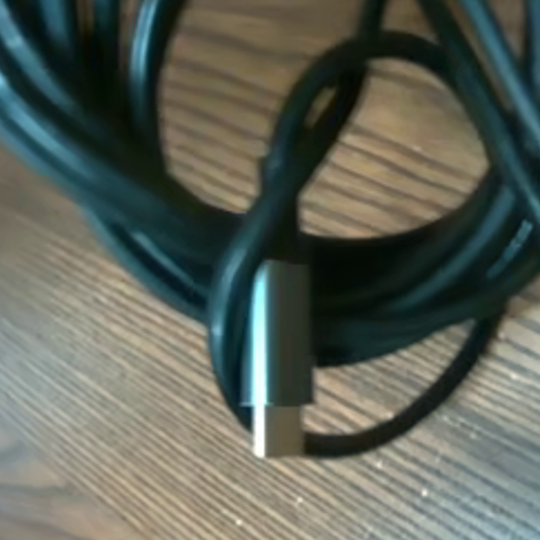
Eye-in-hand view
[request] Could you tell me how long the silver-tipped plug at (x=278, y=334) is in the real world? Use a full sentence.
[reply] The actual length of the silver-tipped plug at (x=278, y=334) is close to 2.9 cm.
